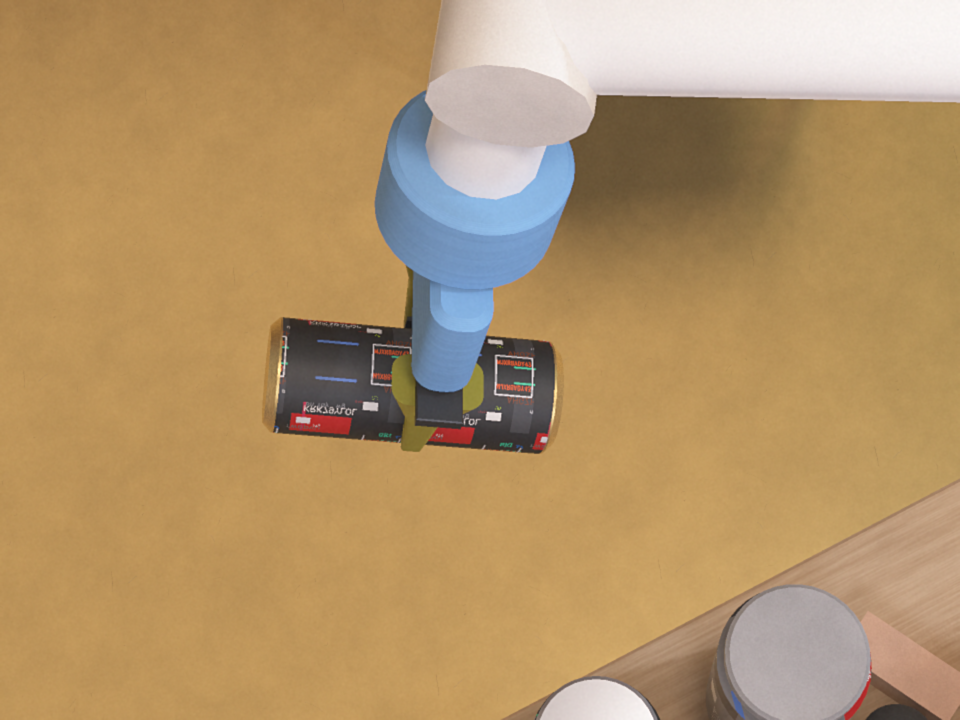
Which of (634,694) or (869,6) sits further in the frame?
(634,694)

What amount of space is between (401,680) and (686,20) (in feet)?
4.646

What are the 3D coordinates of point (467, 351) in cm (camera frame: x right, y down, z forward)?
(-0.5, -0.3, 67.1)

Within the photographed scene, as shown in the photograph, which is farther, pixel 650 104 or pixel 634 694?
pixel 650 104

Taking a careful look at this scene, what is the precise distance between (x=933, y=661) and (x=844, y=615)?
128mm

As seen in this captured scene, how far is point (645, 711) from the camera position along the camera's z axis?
32.15 inches

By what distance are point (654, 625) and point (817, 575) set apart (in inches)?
36.77

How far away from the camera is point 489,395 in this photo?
30.57 inches

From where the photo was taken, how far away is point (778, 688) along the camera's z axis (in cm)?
79.0

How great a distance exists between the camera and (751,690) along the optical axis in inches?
31.14

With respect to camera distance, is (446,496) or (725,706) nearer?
(725,706)

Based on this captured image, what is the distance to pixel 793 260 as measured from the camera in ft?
6.562

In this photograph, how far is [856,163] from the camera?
203.6 centimetres

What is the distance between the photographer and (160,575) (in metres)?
1.929

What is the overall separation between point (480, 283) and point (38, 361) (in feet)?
4.820

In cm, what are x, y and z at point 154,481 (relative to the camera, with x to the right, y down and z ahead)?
(-37.2, 13.9, 196.8)

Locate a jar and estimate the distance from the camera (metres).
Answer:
(790, 659), 0.795 metres

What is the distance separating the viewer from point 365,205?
2.067m
